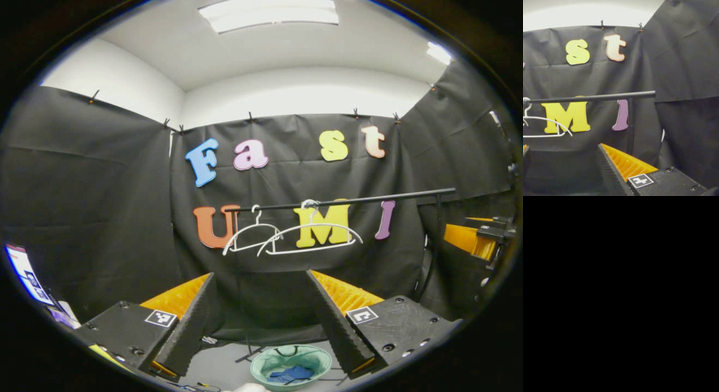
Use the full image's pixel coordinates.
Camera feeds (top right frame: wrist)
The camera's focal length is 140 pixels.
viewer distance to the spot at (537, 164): 0.791 m
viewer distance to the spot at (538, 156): 0.801 m
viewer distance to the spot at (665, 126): 1.088 m
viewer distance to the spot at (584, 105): 0.971 m
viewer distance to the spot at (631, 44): 1.169 m
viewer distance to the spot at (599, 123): 1.015 m
